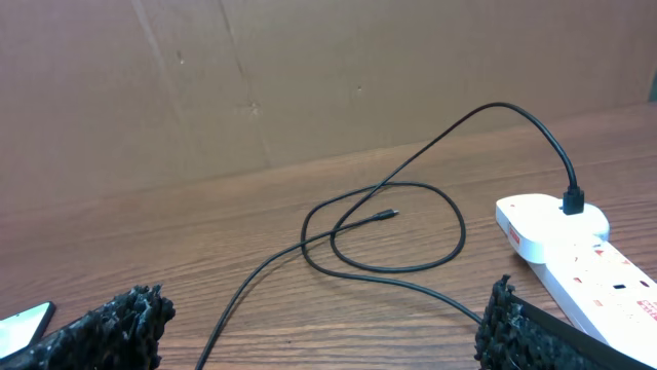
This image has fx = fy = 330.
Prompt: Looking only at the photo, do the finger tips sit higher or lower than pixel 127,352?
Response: higher

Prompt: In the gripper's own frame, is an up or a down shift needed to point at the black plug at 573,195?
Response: down

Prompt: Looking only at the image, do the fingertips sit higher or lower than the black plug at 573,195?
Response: lower

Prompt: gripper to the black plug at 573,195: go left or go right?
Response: right

